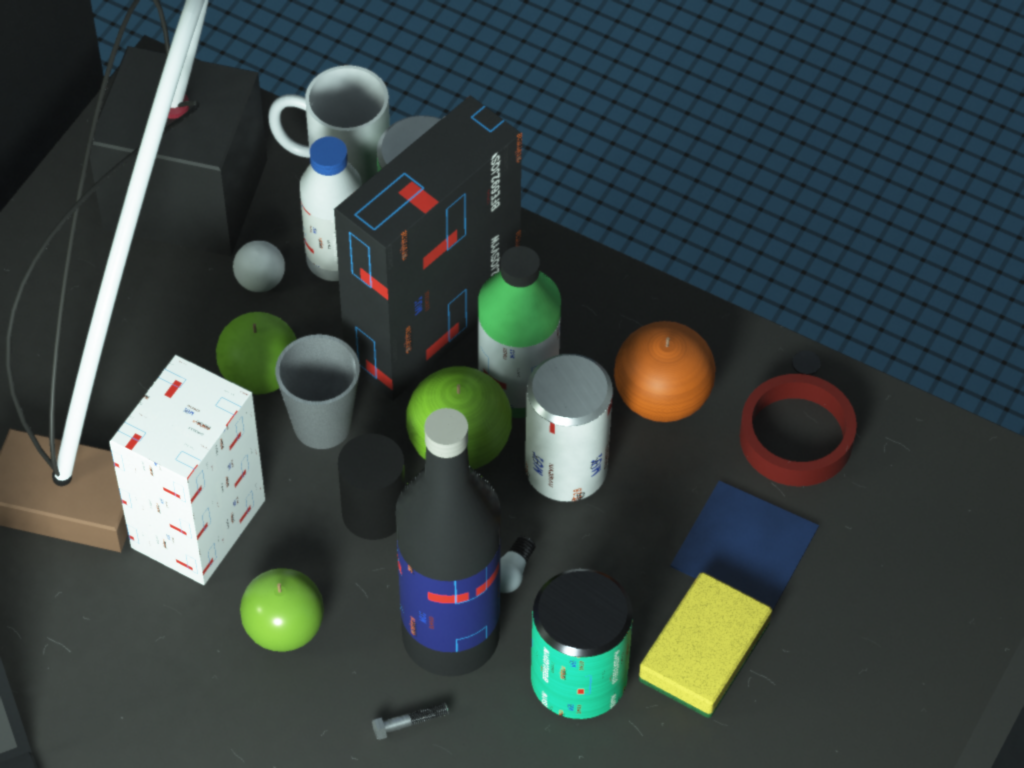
Operator: please estimate depth for the cylinder at column 370, row 485
Give it in m.
Robot: 2.26 meters from the camera.
Operator: How much distance lies between the box at column 427, row 244 and the bolt at column 407, row 720, point to point? Give it in m.
Robot: Close to 0.37 meters.
Operator: How far does the camera sit from the cup at column 319, row 388? Give it in m.
Robot: The depth is 2.38 meters.
Operator: which of the surface at column 779, row 55 and the surface at column 7, row 468 does the camera see from farther away
Robot: My answer is the surface at column 779, row 55.
Operator: Camera-to-bolt at column 407, row 720 range? Give it in m.
Robot: The depth is 2.22 meters.
Operator: Give the 3D distance separating the cylinder at column 370, row 485 and the surface at column 7, row 468. Give it in m.
Robot: ~0.29 meters
Operator: How far is the box at column 427, row 244 from me, looking through this camera? Give it in m.
Robot: It's roughly 2.27 meters from the lens.
